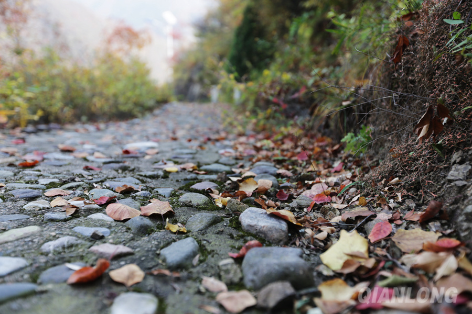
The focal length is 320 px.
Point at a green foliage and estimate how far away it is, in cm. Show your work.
Pixel: (357, 140)
Edge pixels: (344, 150), (371, 131)
Size in pixels = √((371 - 344)² + (150 - 131)²) = 33 px
Physical size ≈ 9.6 cm
Distance = focal length · physical size / size in pixels = 320 · 9.6 / 33 = 93.1 cm
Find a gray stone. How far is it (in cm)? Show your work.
Pixel: (276, 267)
Edge pixels: (242, 265), (311, 270)
Size in pixels = √((311 - 242)² + (270 - 265)²) = 69 px
Physical size ≈ 10.4 cm
Distance = focal length · physical size / size in pixels = 320 · 10.4 / 69 = 48.2 cm
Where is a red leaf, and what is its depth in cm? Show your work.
Pixel: (89, 272)
Edge pixels: (67, 282), (109, 263)
Size in pixels = √((109 - 67)² + (282 - 263)²) = 46 px
Physical size ≈ 6.6 cm
Distance = focal length · physical size / size in pixels = 320 · 6.6 / 46 = 45.9 cm
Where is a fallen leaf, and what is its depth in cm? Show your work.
Pixel: (345, 249)
Edge pixels: (323, 263), (364, 238)
Size in pixels = √((364 - 323)² + (263 - 238)²) = 48 px
Physical size ≈ 8.0 cm
Distance = focal length · physical size / size in pixels = 320 · 8.0 / 48 = 53.3 cm
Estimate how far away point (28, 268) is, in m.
0.47
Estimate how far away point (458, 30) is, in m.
0.63
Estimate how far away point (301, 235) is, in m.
0.61
